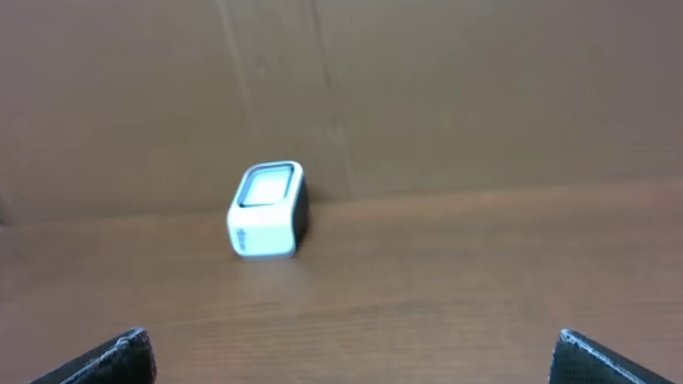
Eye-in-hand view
> Is the point at <522, 336> nearer to the camera than the point at <207, 299>, or the other way round?
point at <522, 336>
> Of the point at <561, 380> and the point at <117, 294>, which one is farther from the camera?
point at <117, 294>
> Which is nearer to us in this shot, the point at <63, 58> or the point at <335, 32>?
point at <335, 32>
